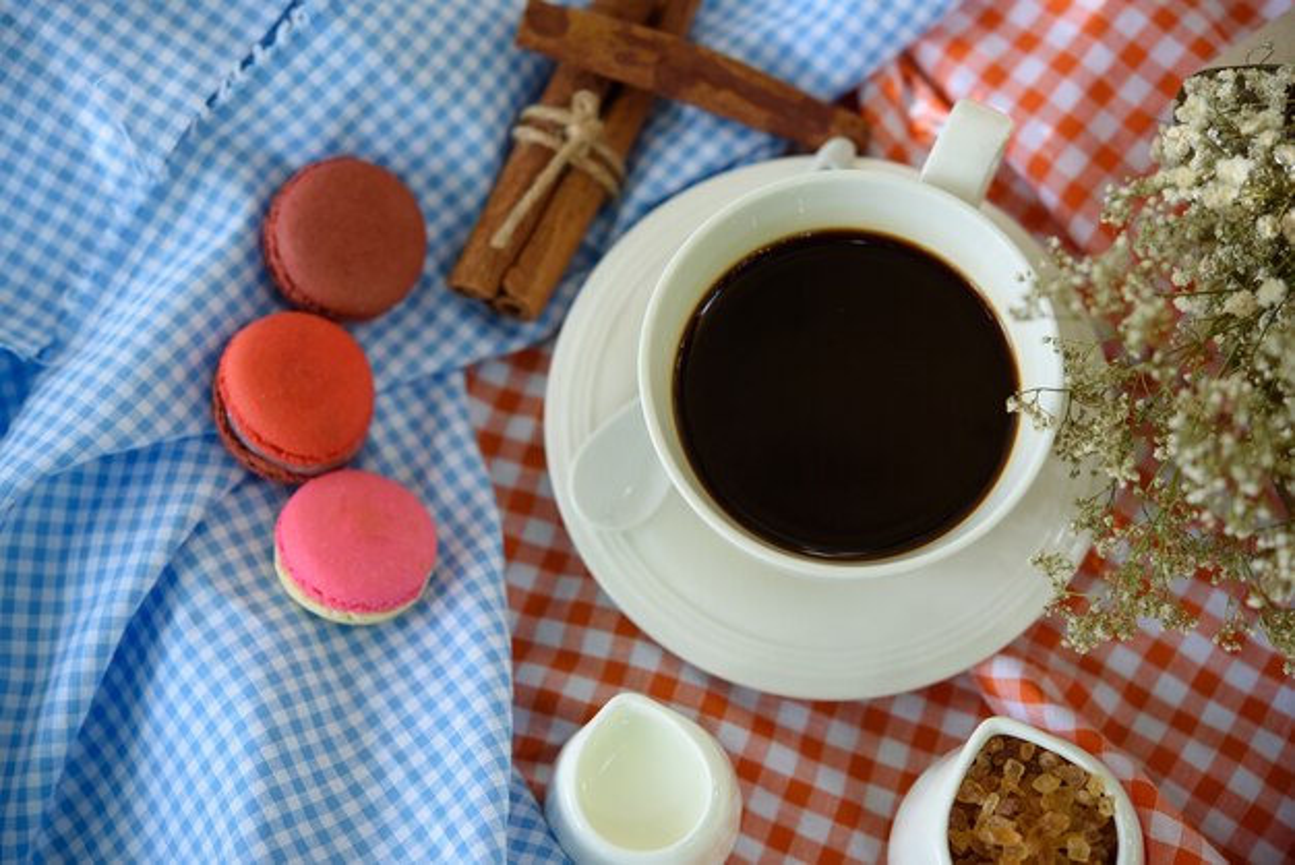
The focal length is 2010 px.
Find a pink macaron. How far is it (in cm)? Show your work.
Pixel: (354, 547)
Edge pixels: (276, 537), (435, 559)
Apparent size = √((435 - 276)² + (559 - 537)²) = 161 px
Physical size ≈ 4.3 cm
Depth = focal length · physical size / apparent size = 2010 · 4.3 / 161 = 53.7 cm
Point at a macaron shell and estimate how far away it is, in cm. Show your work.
Pixel: (344, 239)
Edge pixels: (274, 199), (416, 282)
Apparent size = √((416 - 274)² + (282 - 199)²) = 164 px
Physical size ≈ 4.6 cm
Depth = focal length · physical size / apparent size = 2010 · 4.6 / 164 = 56.4 cm
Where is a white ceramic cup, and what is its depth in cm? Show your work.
Pixel: (861, 210)
Edge pixels: (675, 487), (1006, 139)
Apparent size = √((1006 - 675)² + (487 - 139)²) = 480 px
Physical size ≈ 12.3 cm
Depth = focal length · physical size / apparent size = 2010 · 12.3 / 480 = 51.5 cm
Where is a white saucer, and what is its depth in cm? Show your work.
Pixel: (743, 588)
Edge pixels: (565, 332), (950, 675)
Apparent size = √((950 - 565)² + (675 - 332)²) = 516 px
Physical size ≈ 13.7 cm
Depth = focal length · physical size / apparent size = 2010 · 13.7 / 516 = 53.4 cm
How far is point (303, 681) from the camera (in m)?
0.540
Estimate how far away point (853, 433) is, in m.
0.525
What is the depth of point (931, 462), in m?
0.523
